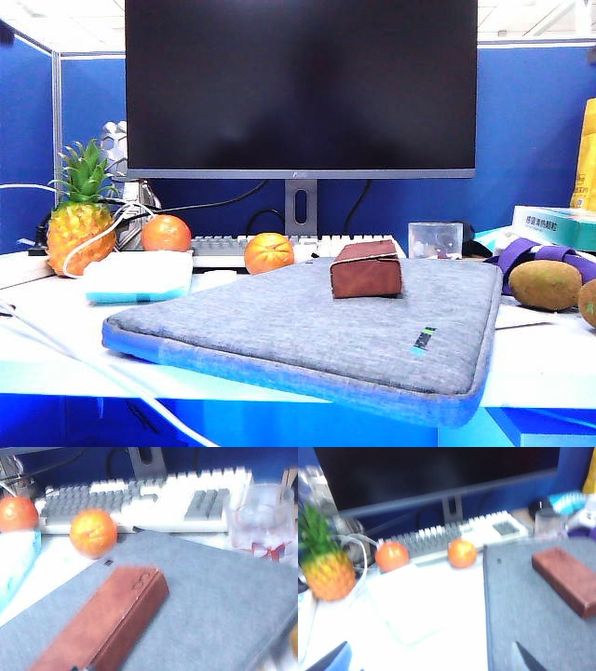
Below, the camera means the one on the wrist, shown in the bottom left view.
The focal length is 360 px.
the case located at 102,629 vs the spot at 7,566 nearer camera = case located at 102,629
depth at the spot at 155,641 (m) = 0.344
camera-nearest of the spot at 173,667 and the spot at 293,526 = spot at 173,667
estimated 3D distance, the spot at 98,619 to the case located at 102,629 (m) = 0.017
